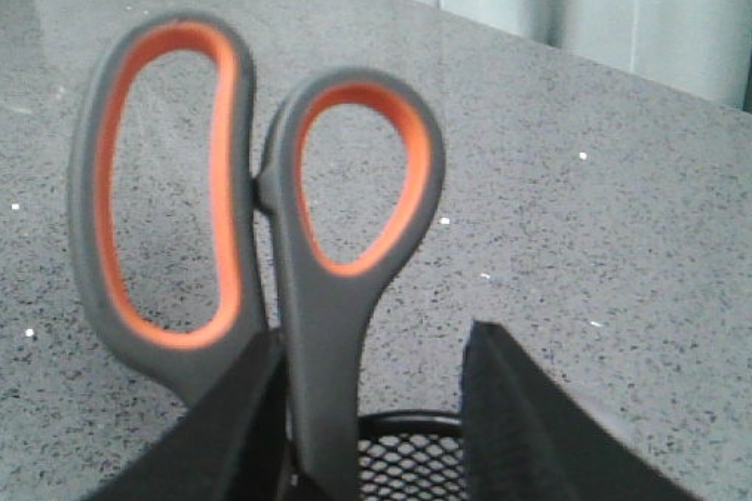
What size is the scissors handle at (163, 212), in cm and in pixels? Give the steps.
Actual size ≈ 6.1 cm
Opposite edges: (154, 20), (172, 390)
Apparent size = sqrt((172 - 154)^2 + (390 - 20)^2) = 370 px
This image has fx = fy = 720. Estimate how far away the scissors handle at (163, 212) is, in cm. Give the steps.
Depth = focal length * actual size / apparent size = 720 * 6.1 / 370 = 11.9 cm
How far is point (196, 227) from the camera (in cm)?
38.2
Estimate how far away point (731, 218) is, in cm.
35.3
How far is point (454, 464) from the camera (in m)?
0.21
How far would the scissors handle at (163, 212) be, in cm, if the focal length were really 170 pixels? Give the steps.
Depth = focal length * actual size / apparent size = 170 * 6.1 / 370 = 2.8 cm
